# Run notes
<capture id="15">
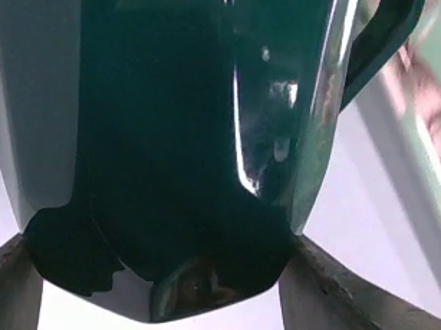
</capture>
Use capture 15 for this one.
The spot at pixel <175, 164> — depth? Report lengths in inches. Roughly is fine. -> The camera is 4 in from the spot at pixel <175, 164>.
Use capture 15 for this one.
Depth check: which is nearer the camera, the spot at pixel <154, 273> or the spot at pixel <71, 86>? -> The spot at pixel <71, 86>, by the look of it.
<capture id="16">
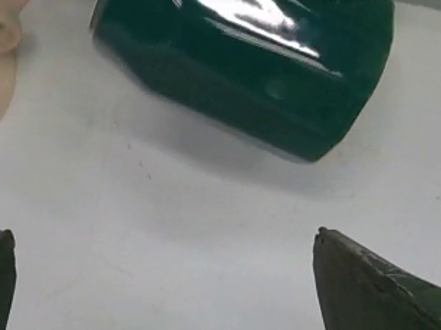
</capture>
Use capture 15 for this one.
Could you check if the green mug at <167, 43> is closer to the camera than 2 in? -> No
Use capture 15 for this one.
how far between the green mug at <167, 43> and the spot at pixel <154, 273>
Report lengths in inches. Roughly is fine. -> About 2 in, straight-line.
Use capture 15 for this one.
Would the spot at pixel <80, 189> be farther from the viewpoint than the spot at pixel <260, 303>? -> No
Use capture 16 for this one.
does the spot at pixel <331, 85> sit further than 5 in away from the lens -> Yes
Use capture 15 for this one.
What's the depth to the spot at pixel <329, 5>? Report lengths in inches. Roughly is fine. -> I'd say 4 in.
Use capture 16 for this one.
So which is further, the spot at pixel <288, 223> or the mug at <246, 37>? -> The spot at pixel <288, 223>, it's more distant.
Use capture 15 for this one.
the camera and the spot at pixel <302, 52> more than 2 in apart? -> Yes
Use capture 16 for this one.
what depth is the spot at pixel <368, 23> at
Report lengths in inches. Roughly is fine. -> I'd say 9 in.
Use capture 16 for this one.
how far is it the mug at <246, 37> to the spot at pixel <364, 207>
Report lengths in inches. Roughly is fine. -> Looks like 5 in.
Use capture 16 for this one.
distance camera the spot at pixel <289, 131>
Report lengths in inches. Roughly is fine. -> Roughly 9 in from the viewpoint.
